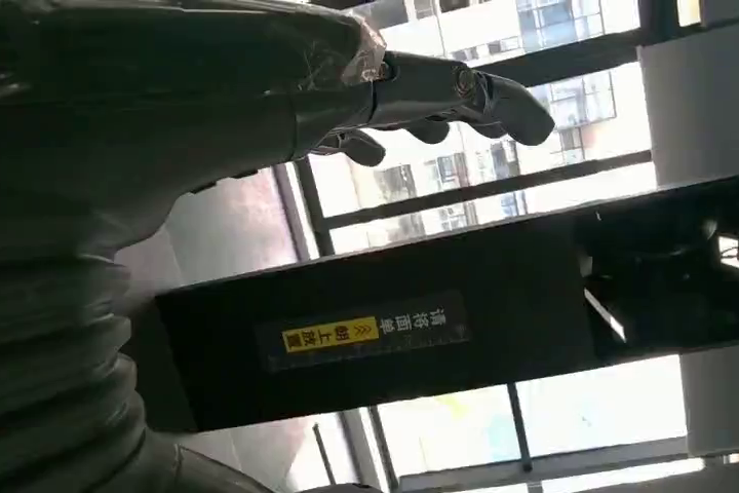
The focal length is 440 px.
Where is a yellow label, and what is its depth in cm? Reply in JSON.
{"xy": [343, 333], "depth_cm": 40.4}
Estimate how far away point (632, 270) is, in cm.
36.6
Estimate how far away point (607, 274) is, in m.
0.369
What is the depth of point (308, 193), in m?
2.311
